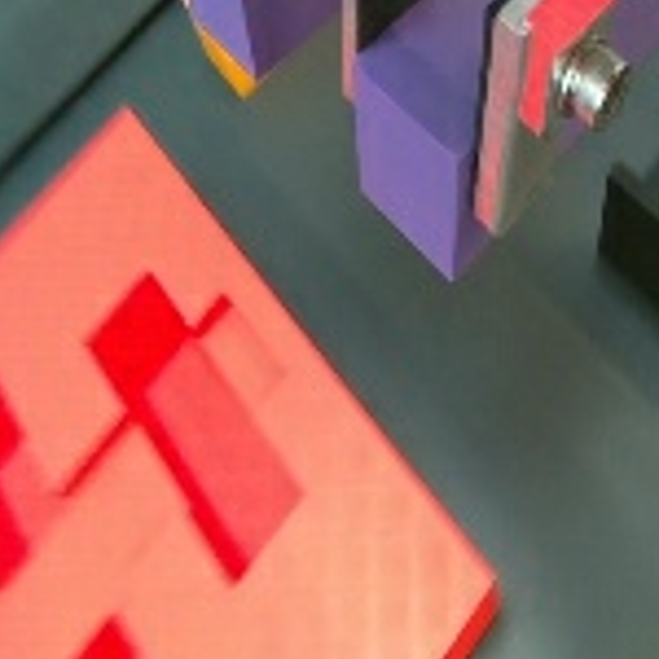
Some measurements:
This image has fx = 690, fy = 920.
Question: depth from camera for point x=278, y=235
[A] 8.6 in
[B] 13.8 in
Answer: [B]

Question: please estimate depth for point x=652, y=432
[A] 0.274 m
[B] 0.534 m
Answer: [A]

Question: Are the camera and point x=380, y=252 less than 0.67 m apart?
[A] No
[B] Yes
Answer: [B]

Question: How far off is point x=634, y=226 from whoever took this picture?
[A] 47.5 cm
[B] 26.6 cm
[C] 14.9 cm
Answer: [B]

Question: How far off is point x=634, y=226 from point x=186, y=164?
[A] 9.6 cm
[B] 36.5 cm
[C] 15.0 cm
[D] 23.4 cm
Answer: [D]

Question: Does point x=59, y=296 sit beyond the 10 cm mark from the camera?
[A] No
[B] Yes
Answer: [B]

